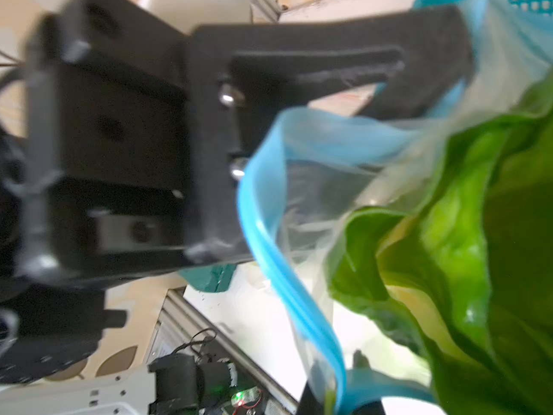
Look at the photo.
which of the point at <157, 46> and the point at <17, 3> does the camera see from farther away point at <17, 3>
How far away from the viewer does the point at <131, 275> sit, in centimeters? 8.6
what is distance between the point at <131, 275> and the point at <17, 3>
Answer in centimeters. 68.3
